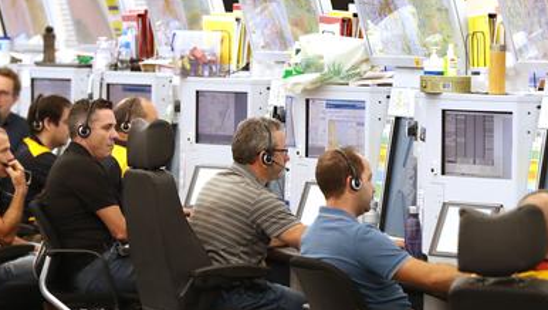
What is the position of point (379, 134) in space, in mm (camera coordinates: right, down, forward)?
(398, -77, 13158)

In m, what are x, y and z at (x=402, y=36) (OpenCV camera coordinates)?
(0.49, -0.45, 13.36)

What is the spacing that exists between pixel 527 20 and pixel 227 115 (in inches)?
144

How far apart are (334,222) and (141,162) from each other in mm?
1420

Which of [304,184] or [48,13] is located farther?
[48,13]

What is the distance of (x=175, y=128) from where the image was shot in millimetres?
15989

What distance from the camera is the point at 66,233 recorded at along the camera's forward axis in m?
13.7

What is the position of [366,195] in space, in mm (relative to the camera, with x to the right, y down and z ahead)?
(296, 129, 11123)

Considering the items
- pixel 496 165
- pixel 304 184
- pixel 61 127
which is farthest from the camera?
pixel 61 127

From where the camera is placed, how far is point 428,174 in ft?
39.9

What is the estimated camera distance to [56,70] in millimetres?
18348

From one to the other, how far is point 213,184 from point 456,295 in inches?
160

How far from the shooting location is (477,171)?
11.9 meters

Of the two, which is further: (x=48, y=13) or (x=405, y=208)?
(x=48, y=13)

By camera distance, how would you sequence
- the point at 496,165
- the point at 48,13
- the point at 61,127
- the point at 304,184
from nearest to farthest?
1. the point at 496,165
2. the point at 304,184
3. the point at 61,127
4. the point at 48,13

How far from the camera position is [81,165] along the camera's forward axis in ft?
45.2

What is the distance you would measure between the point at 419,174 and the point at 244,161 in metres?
0.72

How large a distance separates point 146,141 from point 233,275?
57cm

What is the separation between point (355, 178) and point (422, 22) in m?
2.13

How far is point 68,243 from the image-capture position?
13.7 m

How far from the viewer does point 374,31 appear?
13.7 m

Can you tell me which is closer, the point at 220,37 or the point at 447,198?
the point at 447,198

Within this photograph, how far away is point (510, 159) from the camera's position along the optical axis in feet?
37.9
